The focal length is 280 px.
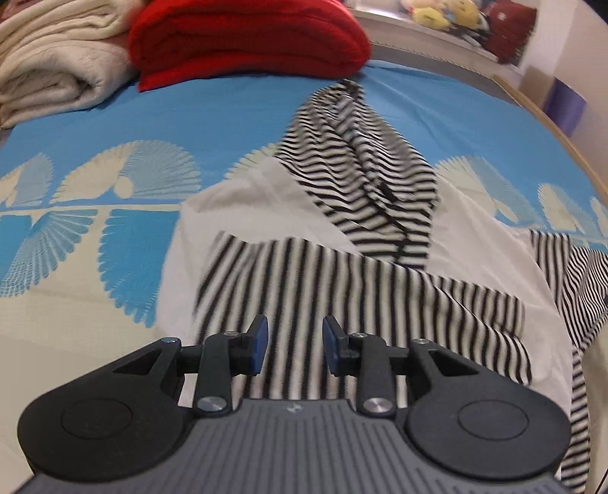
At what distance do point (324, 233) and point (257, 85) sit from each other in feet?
1.460

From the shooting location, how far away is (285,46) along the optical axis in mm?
522

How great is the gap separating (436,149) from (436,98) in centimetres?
29.6

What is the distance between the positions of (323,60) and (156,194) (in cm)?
50.6

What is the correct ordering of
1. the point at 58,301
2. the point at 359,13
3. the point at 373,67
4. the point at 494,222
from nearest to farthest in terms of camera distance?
the point at 58,301
the point at 494,222
the point at 373,67
the point at 359,13

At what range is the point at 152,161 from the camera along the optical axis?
1.279ft

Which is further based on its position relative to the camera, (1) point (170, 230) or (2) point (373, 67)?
(2) point (373, 67)

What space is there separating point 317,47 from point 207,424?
2.300 ft

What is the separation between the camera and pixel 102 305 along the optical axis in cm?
25.3

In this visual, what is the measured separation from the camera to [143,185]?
357 millimetres

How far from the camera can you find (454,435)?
1.76 inches

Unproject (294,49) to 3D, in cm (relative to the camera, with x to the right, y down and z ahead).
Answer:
(-0.7, -46.9, 53.1)

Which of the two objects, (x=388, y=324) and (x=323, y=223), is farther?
(x=323, y=223)

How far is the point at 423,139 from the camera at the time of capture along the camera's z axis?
483 millimetres

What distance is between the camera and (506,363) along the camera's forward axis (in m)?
0.235

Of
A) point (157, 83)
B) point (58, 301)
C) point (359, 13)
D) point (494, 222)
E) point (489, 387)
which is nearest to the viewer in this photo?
point (489, 387)

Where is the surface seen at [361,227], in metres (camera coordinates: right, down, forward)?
(0.076, -0.030, 0.332)

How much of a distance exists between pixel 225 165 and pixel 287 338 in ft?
0.871

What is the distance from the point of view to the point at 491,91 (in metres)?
0.805

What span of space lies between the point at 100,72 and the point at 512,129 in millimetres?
1125

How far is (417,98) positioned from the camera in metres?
0.596

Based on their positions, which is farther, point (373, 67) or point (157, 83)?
point (373, 67)

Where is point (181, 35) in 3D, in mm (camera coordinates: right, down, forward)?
(-259, -488, 455)
